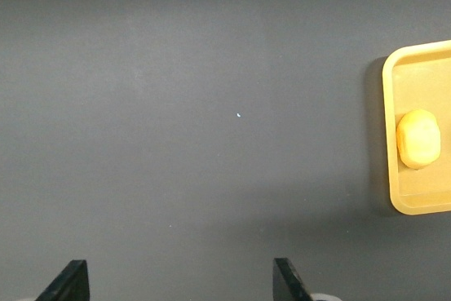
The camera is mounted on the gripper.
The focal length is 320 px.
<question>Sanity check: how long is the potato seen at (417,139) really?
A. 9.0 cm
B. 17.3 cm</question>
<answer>A. 9.0 cm</answer>
